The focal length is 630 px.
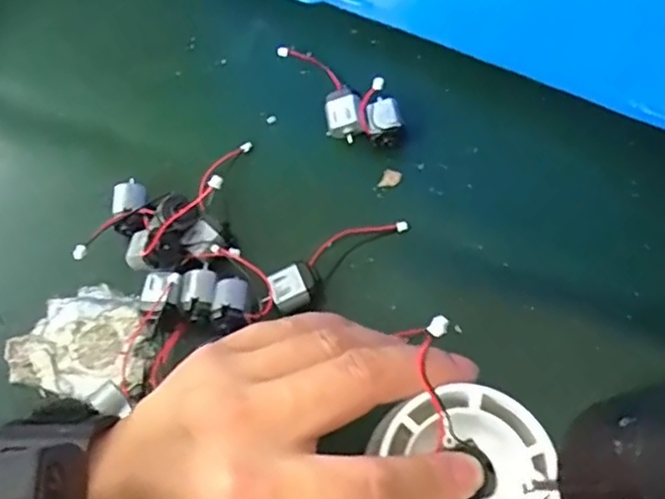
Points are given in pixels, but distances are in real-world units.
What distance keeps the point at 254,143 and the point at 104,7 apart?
0.511 feet

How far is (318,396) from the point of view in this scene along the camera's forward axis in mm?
183

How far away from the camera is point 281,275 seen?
0.951 ft

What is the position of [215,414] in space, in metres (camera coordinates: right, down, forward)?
(-0.035, 0.049, 0.186)

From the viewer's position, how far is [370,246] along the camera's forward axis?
312 millimetres

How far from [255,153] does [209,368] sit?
0.16 meters

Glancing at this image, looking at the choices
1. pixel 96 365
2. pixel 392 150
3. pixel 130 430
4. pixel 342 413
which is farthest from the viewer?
pixel 392 150

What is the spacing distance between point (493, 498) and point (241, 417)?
0.08 m

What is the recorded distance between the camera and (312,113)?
0.34 metres

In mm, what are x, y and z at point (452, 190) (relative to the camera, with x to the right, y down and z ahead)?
(62, -31, 324)

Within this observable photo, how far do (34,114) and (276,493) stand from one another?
28.6cm

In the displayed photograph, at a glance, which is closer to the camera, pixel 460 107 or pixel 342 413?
pixel 342 413

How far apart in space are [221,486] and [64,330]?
0.539 ft

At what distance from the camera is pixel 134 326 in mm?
296

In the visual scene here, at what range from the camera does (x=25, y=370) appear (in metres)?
0.29

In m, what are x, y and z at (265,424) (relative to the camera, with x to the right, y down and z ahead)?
(-0.019, 0.050, 0.180)

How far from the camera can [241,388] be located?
0.19m

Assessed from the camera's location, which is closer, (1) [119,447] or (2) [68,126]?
(1) [119,447]

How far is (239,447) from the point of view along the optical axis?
174 millimetres

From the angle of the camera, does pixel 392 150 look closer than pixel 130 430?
No

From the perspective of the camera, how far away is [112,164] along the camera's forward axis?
366 millimetres

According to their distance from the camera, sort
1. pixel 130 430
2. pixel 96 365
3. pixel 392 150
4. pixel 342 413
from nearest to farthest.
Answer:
pixel 342 413 → pixel 130 430 → pixel 96 365 → pixel 392 150

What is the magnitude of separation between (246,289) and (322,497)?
0.14 metres
